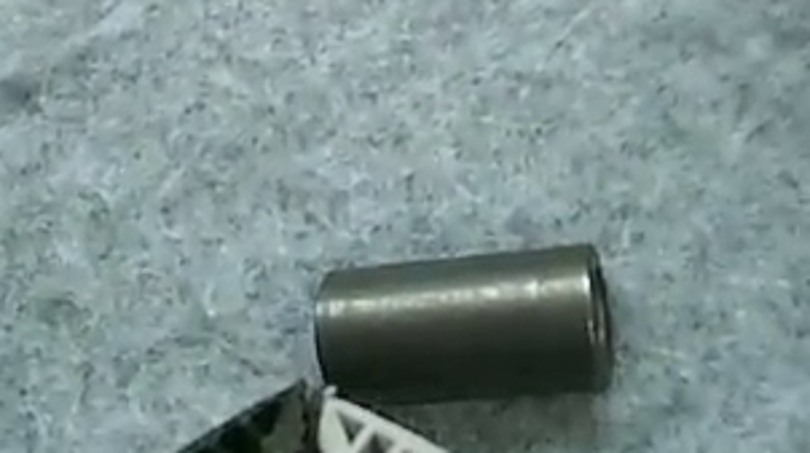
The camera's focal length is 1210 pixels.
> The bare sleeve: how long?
3.5 centimeters
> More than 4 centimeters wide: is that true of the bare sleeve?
nope
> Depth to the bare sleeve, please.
14.1 centimeters
